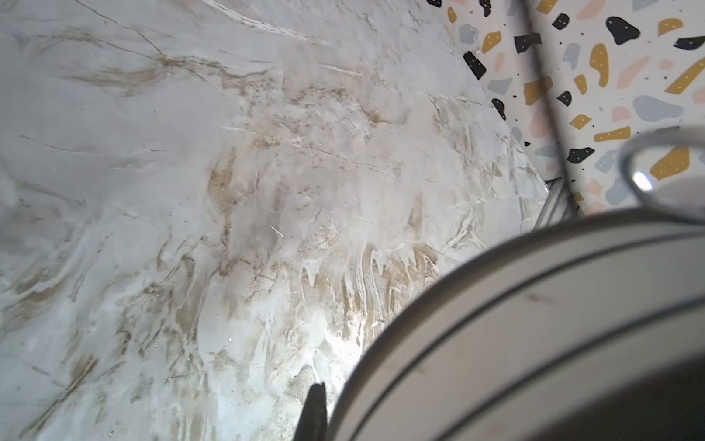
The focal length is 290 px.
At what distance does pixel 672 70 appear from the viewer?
47.9 centimetres

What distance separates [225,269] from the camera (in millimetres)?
281

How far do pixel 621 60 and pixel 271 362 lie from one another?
67.1 centimetres

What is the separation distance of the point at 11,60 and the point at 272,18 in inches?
10.06

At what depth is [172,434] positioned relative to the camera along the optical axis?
0.756 feet

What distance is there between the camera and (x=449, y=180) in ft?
1.567

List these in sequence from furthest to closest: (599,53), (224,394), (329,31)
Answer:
(599,53), (329,31), (224,394)

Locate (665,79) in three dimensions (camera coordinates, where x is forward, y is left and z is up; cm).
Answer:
(48.7, -48.2, 20.3)

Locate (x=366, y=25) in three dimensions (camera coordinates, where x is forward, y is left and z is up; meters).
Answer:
(0.461, -0.020, 0.275)

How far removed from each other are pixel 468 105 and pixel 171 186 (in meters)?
0.495

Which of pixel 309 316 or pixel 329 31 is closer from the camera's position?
pixel 309 316

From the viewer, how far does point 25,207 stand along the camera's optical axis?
0.718ft

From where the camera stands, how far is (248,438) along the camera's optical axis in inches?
10.12

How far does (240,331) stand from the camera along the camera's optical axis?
274 mm

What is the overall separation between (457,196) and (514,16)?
0.338 meters

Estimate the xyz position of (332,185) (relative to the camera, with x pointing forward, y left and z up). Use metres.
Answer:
(0.364, 0.026, 0.039)

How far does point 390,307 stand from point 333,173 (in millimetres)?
171

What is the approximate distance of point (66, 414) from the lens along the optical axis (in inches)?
7.96

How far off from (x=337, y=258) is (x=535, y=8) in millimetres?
538

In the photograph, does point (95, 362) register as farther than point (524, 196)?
No

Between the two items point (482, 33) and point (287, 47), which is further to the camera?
point (482, 33)

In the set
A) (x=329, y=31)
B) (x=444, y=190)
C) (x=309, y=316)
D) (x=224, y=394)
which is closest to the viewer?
(x=224, y=394)

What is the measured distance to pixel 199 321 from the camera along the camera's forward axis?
0.259 metres
